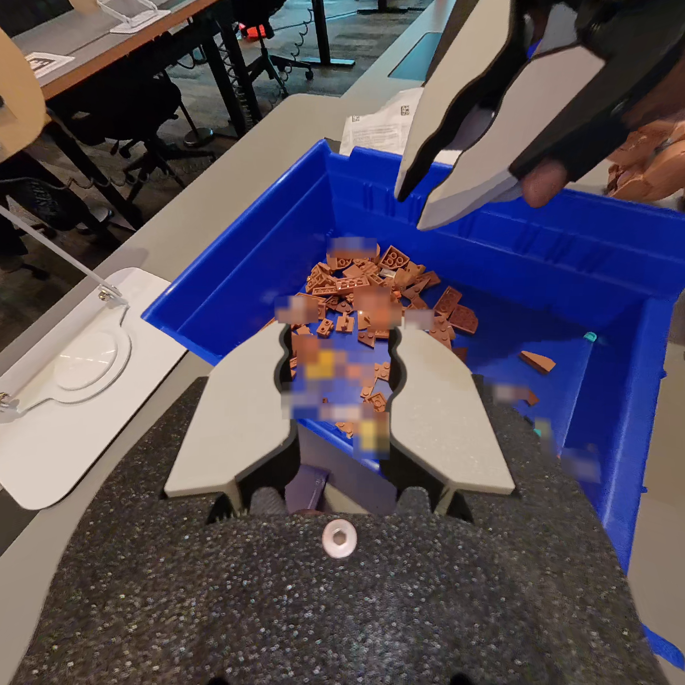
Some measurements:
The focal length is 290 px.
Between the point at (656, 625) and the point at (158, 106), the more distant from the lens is the point at (158, 106).
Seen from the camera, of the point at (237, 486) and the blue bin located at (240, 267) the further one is the blue bin located at (240, 267).
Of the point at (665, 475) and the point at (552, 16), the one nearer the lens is the point at (552, 16).
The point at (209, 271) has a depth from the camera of 0.210 m.
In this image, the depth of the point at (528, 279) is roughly 0.242 m.
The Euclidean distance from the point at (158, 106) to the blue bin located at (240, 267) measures 2.023 m.
